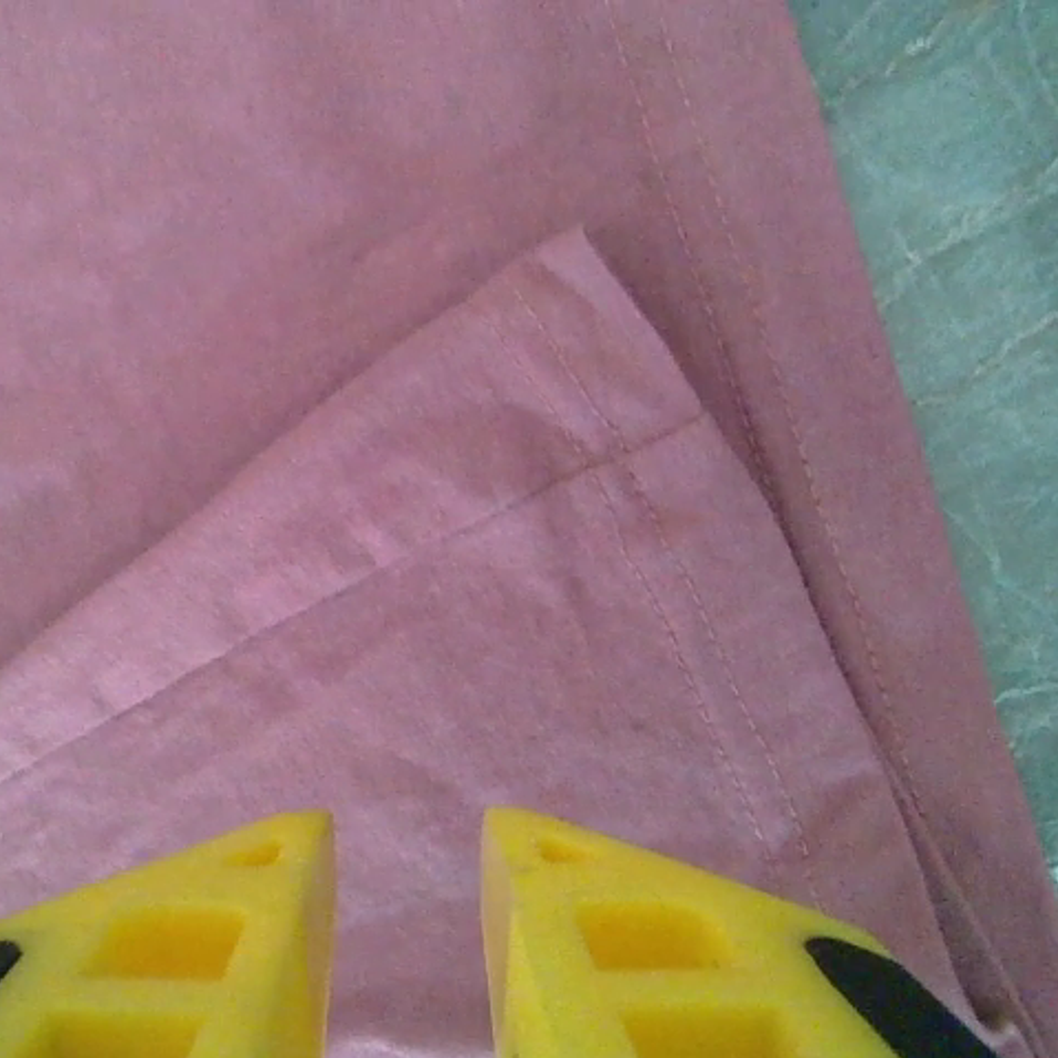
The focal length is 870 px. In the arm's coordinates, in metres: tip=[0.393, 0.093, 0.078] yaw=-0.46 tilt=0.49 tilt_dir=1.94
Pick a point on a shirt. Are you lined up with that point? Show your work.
Shirt: at (418, 599)
Spot straight below the gripper: (529, 690)
Offset right in the picture ≈ -0.020 m
Offset up in the picture ≈ 0.015 m
Picture right, in the arm's axes = (cos(yaw), sin(yaw)) = (cos(-0.46), sin(-0.46)) = (0.896, -0.444)
Picture up, in the arm's axes = (-sin(yaw), cos(yaw)) = (0.444, 0.896)
Move = offset right × picture right + offset up × picture up = -0.020 × (0.896, -0.444) + 0.015 × (0.444, 0.896) = (-0.011, 0.022) m
Goal = tip + move = (0.393, 0.093) + (-0.011, 0.022) = (0.382, 0.115) m
Distance to move = √((-0.011)² + 0.022²) = 0.025 m
Lined up (within 0.02 m)? 0.025 ≥ 0.02, so no
